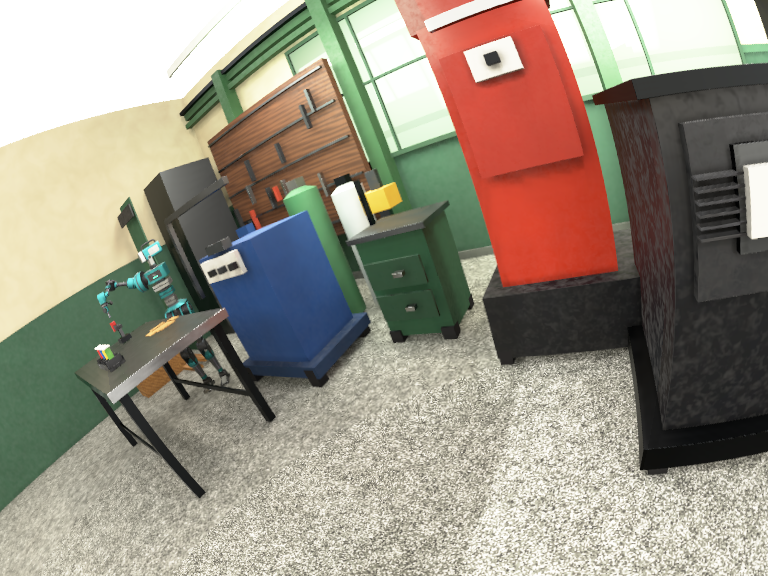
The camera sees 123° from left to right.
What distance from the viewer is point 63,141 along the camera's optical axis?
10.007 feet

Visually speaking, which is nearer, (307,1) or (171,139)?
(307,1)

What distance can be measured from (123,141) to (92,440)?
3954mm

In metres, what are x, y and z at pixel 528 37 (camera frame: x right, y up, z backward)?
(0.606, 1.051, -1.156)

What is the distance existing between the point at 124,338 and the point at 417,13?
117.29 inches

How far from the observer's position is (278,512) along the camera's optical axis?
147.1 centimetres

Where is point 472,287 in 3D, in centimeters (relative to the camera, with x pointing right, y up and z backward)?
(78.8, 0.4, -311.4)

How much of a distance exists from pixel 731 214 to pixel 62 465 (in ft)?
17.161

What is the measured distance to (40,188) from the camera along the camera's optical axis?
9.268ft

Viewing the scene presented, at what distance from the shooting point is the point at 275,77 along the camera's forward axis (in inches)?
150.62

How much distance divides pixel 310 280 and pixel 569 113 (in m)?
2.038

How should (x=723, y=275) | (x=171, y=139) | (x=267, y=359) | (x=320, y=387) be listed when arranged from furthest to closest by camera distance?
(x=171, y=139), (x=267, y=359), (x=320, y=387), (x=723, y=275)

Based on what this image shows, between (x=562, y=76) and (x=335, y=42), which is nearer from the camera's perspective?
(x=562, y=76)

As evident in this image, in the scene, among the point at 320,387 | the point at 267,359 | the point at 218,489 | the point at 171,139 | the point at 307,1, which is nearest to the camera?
the point at 218,489

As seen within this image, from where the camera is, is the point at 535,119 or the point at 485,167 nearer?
the point at 535,119

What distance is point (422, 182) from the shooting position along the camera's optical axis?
3703 mm

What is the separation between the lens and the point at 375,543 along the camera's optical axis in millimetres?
1176

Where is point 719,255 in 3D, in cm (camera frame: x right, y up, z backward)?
(83.8, 8.1, -61.1)

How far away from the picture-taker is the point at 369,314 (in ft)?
11.212

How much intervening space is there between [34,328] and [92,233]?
4.690ft

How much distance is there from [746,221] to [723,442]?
0.774 meters

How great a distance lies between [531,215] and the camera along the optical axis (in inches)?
63.33

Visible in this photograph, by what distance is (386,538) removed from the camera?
1185 millimetres
